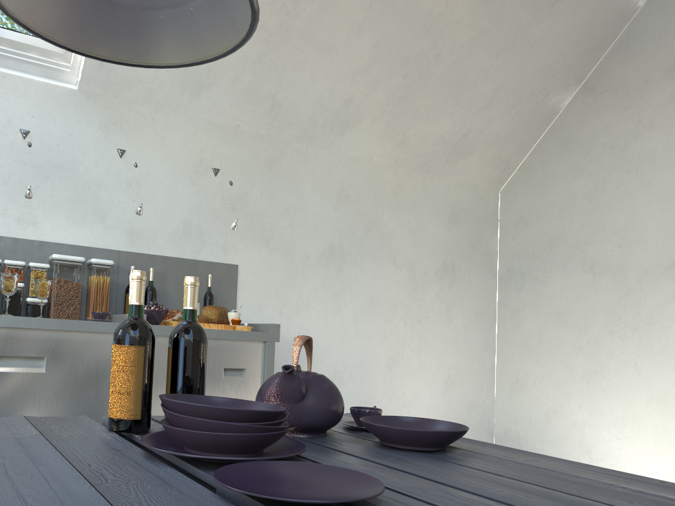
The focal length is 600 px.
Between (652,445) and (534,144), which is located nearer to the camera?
(652,445)

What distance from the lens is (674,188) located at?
420cm

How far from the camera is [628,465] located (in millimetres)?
4152

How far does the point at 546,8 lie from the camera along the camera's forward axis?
426 cm

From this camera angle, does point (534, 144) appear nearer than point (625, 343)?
No

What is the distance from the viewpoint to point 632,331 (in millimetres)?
4272

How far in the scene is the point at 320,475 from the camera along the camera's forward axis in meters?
0.88

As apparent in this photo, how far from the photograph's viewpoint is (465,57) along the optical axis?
14.0 feet

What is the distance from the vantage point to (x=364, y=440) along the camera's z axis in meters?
1.34

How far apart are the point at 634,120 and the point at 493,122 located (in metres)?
0.90

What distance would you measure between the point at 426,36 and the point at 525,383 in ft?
8.77

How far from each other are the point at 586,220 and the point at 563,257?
30 centimetres

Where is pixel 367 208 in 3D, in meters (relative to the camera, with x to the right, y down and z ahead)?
(0.21, -0.31, 4.48)

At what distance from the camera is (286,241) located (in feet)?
13.3

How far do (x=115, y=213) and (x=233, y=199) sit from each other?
0.77 m

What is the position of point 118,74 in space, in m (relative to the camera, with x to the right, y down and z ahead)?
(-1.23, -1.01, 3.37)

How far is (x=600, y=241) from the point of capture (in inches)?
179

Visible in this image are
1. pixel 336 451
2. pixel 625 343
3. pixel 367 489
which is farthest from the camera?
pixel 625 343

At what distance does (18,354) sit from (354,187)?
262cm

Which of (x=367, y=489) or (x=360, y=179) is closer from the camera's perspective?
(x=367, y=489)

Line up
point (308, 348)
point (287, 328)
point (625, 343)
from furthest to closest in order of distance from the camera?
point (625, 343) → point (287, 328) → point (308, 348)

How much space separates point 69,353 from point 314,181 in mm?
2148

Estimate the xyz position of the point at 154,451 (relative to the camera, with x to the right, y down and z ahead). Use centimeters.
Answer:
(-35, 38, 108)
